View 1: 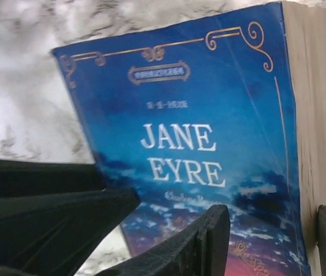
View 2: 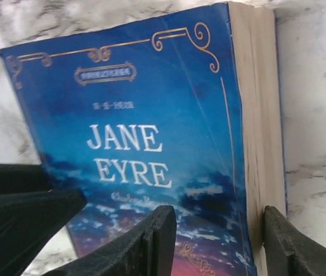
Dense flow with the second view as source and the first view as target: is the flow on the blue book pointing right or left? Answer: right
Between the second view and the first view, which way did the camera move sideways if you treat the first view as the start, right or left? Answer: right
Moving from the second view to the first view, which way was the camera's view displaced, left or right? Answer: left
